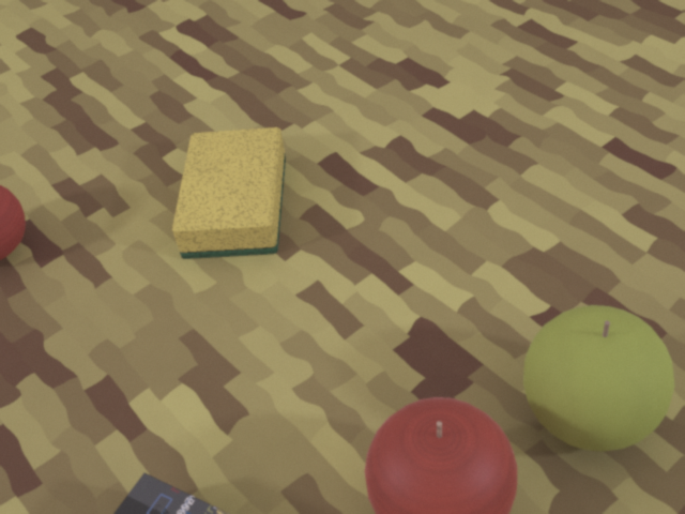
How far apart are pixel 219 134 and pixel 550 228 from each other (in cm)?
24.8

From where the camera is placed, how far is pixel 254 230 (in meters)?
0.602

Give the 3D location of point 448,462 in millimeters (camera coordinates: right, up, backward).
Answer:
(49, -95, -419)

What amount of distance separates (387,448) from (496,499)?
0.056m

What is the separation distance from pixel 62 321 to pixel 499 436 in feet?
1.004

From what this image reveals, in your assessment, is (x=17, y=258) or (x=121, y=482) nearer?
(x=121, y=482)

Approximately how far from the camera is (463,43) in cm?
77.2

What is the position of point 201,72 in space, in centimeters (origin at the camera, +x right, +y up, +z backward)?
(-12.1, 15.9, -77.9)

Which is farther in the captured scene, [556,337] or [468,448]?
[556,337]

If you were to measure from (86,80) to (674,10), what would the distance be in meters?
0.511

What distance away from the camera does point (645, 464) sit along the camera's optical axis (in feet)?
1.590

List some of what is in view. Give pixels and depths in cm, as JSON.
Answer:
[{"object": "sponge", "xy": [231, 194], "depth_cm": 62.1}]

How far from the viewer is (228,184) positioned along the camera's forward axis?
62.8 cm

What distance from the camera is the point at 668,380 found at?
458 mm

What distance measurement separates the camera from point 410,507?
420 mm

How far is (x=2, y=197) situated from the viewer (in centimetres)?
61.5

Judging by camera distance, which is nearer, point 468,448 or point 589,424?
point 468,448

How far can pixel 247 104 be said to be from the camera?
741mm
